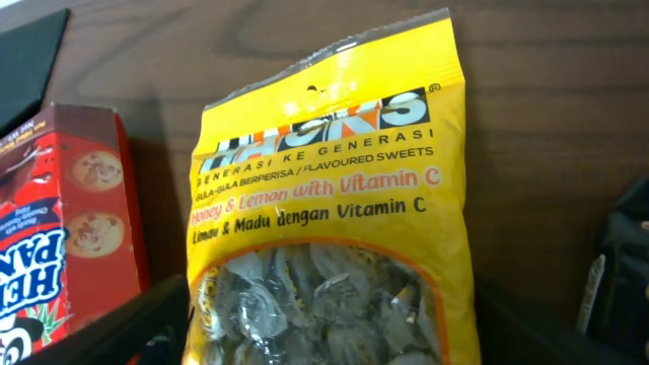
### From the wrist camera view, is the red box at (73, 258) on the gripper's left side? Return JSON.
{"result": true}

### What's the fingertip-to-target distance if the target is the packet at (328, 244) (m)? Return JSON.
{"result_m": 0.018}

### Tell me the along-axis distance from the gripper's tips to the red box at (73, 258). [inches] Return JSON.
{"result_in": 1.1}

